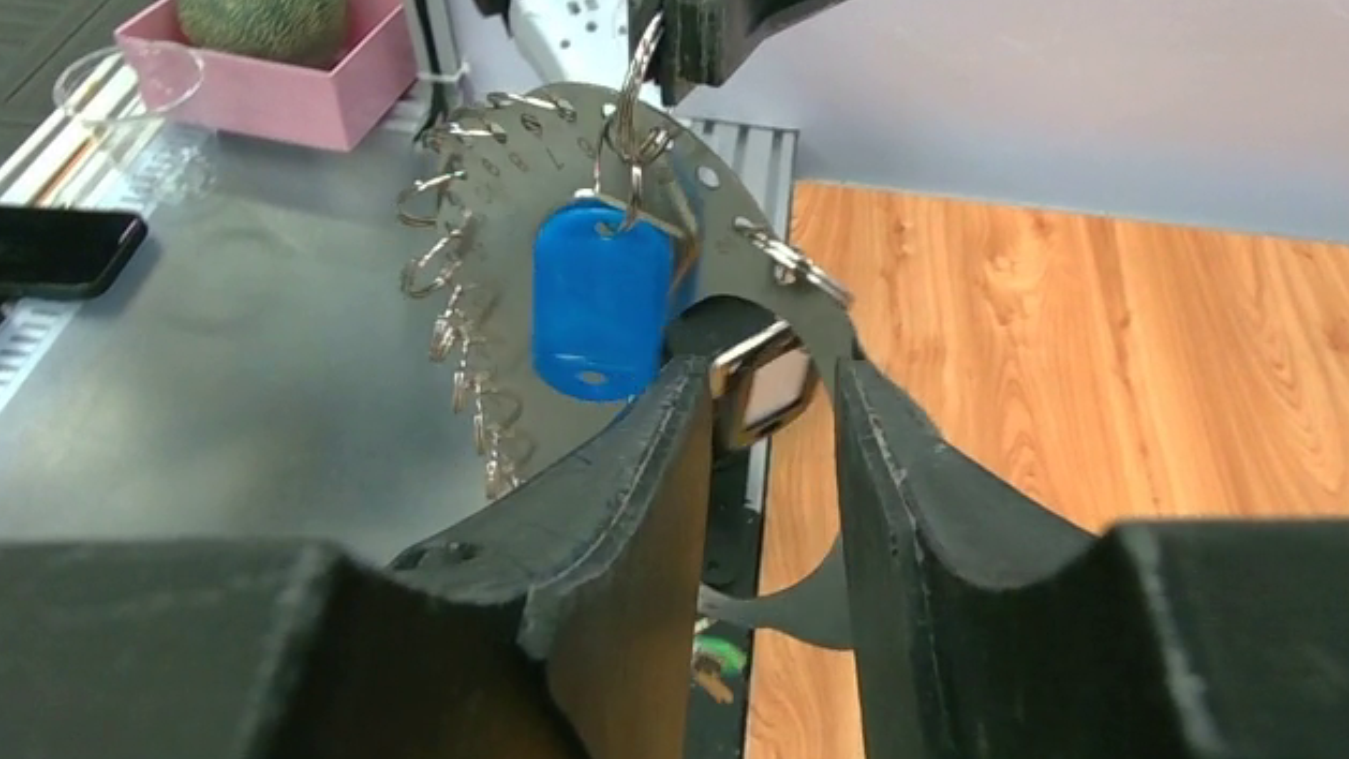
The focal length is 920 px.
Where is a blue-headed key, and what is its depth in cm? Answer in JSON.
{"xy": [603, 269], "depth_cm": 13.7}
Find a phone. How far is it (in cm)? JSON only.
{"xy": [16, 251], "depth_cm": 61.8}
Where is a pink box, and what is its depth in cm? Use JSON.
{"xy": [275, 101], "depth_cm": 69.1}
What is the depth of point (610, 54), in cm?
50.2
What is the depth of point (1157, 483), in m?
0.599
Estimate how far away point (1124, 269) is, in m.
0.729
